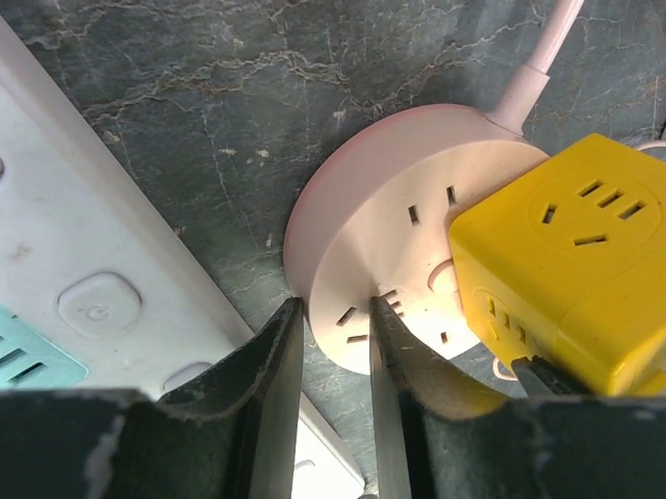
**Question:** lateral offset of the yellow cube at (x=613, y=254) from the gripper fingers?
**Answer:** right: 6.8 cm

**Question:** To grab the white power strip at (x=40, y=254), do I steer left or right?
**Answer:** left

